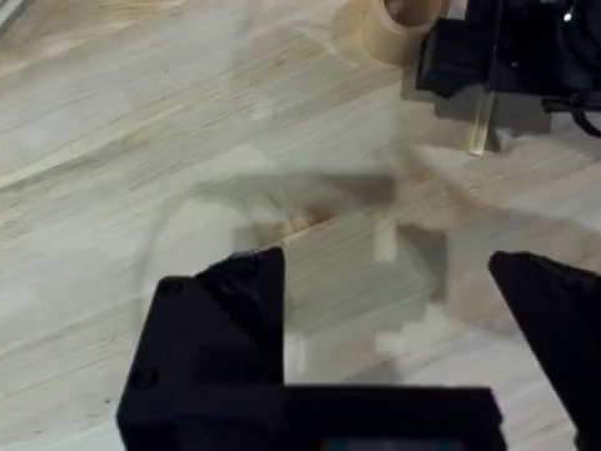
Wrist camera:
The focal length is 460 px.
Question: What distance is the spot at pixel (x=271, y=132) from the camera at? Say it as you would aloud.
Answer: Sixteen inches.

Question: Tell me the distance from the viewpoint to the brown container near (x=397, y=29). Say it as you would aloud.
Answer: Fourteen inches.

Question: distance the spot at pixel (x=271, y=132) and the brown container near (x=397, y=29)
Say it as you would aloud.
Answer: Five inches.

